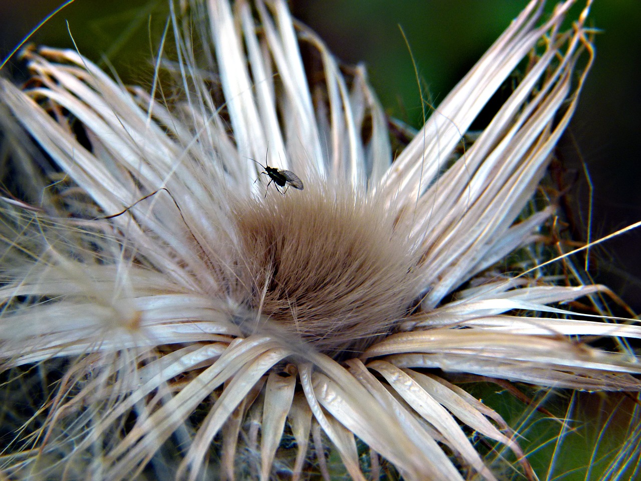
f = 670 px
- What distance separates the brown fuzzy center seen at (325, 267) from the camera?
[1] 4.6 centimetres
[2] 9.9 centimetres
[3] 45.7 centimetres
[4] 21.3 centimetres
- 1
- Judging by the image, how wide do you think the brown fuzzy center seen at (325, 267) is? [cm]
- 1.4 centimetres.
